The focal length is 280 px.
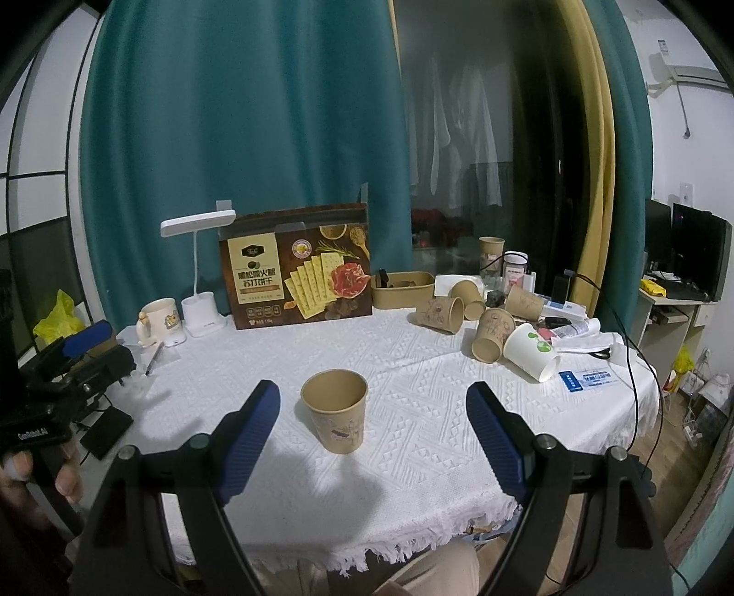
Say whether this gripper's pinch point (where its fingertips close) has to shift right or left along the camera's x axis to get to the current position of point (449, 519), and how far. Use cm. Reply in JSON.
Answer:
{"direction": "right", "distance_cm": 8.4}

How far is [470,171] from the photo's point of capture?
1.29 metres

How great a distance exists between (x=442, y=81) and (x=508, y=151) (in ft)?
1.61

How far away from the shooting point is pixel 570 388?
358 mm

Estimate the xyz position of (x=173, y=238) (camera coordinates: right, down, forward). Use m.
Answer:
(-0.528, -0.183, 0.598)

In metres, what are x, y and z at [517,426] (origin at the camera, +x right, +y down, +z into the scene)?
(0.049, 0.040, 0.079)

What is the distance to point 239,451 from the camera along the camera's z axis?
7.2 cm

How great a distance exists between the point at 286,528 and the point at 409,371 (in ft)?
1.03

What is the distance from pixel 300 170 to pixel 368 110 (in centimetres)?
22.8

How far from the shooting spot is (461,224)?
4.478 ft

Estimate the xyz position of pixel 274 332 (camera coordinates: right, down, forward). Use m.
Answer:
(-0.218, 0.057, 0.607)

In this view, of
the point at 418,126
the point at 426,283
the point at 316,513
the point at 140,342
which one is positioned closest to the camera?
the point at 316,513

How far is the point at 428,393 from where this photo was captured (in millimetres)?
405

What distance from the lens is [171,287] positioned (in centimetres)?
64.3

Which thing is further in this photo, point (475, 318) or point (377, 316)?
point (377, 316)

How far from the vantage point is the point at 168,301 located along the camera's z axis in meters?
0.59

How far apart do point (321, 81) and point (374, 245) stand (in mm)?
463

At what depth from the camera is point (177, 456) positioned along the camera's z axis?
6.0cm

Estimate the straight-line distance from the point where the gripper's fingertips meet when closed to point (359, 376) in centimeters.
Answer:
19.5

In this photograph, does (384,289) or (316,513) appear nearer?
(316,513)

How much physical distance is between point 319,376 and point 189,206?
1.916 feet

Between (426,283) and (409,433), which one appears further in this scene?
(426,283)

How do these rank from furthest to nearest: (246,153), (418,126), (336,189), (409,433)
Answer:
1. (418,126)
2. (336,189)
3. (246,153)
4. (409,433)

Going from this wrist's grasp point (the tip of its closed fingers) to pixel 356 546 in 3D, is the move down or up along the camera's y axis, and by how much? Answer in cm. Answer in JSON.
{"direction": "down", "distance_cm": 20.2}

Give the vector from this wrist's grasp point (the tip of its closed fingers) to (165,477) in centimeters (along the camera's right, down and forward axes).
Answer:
(-6.1, 1.3, -7.5)

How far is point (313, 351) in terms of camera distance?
531mm

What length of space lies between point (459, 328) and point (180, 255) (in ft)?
2.38
